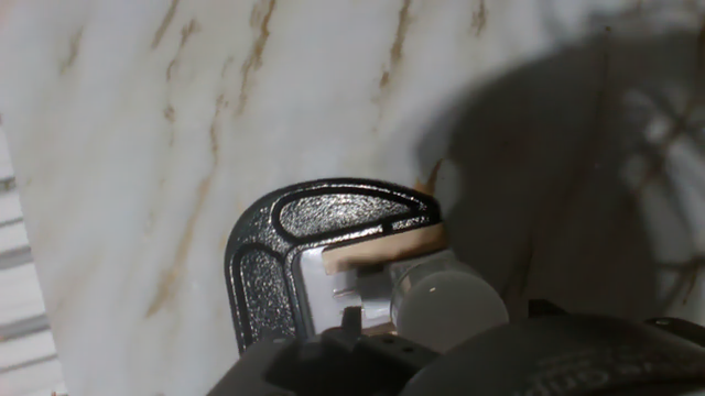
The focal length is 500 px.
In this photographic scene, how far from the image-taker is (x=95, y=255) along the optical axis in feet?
1.065

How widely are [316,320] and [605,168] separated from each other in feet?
0.687

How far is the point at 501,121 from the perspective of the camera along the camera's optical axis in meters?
0.322

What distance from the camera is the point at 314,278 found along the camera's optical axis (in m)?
0.322

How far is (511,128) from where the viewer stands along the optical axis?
322 mm

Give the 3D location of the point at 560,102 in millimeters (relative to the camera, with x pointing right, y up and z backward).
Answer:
(129, 63, -322)

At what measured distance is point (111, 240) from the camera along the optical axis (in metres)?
0.325

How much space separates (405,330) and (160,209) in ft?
0.632

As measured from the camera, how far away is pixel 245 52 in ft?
1.068

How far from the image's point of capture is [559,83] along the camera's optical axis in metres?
0.322

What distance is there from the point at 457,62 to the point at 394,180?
0.087 m

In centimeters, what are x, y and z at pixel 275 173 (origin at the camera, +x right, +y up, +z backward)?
(-5.5, 1.7, -32.4)

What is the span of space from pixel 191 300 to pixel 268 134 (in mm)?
119

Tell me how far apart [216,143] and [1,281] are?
0.167 metres

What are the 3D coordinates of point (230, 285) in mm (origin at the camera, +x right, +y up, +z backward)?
(-81, -54, -312)

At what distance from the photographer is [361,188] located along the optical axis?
0.308 m

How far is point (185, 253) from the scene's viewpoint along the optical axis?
32.4 centimetres

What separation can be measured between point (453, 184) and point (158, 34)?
215mm
